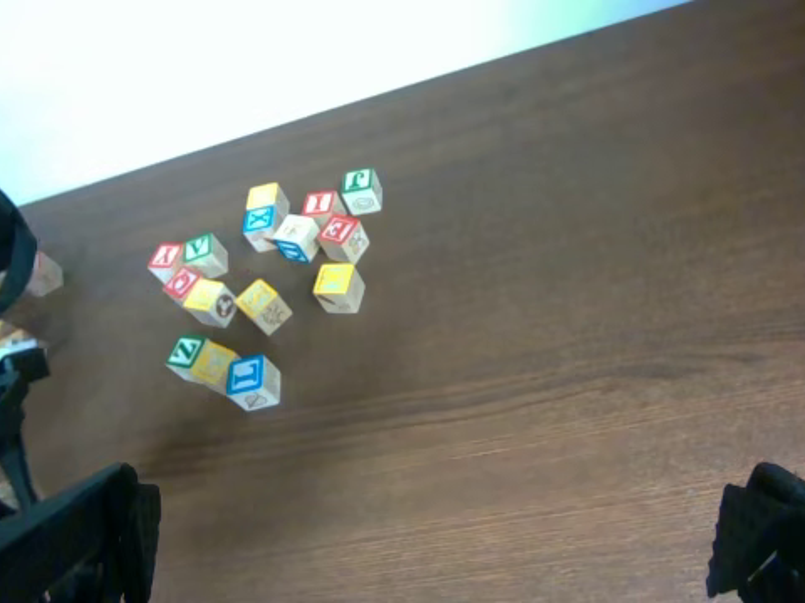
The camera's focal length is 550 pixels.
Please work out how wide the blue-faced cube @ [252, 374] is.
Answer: around 0.040 m
